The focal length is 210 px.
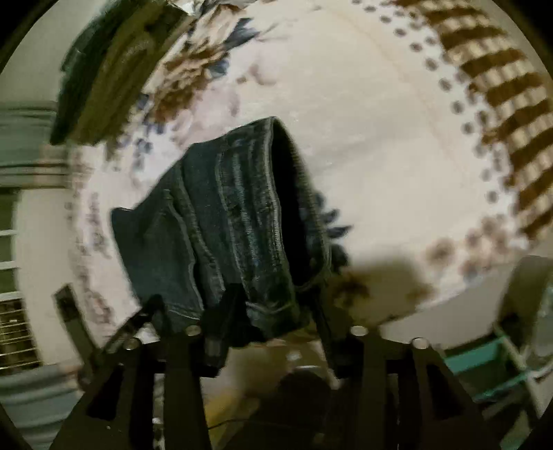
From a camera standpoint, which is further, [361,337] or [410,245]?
[410,245]

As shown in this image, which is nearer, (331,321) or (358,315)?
(331,321)

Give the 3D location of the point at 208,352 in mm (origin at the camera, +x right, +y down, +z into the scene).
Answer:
(-24, 44, 67)

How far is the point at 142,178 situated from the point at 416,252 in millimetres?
378

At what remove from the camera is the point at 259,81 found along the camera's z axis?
0.568 ft

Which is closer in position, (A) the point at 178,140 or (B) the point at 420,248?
(B) the point at 420,248

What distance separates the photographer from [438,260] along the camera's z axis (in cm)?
13.4

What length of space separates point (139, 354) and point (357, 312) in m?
0.18

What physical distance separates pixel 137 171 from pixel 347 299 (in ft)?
1.20

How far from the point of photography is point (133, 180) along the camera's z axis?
0.31 m

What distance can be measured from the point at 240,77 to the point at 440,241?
0.818ft

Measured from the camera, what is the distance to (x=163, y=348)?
0.217ft

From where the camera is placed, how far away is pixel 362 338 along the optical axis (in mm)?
66

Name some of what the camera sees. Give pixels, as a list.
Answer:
- teal rack [484,363]
- pants [234,221]

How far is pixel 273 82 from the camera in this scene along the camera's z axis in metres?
0.17

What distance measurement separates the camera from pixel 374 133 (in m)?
0.14

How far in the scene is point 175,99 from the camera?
0.765 feet

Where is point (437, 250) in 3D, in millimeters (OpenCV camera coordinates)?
(131, 14, 133)
